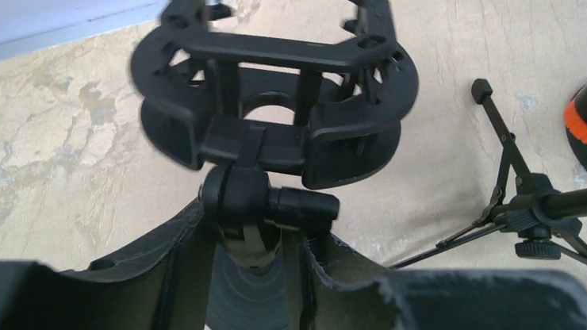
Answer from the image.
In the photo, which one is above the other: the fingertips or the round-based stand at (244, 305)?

In the photo, the fingertips are above the round-based stand at (244, 305).

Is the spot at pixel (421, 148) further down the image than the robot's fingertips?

No.

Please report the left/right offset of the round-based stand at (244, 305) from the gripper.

About 1 cm left, I think.

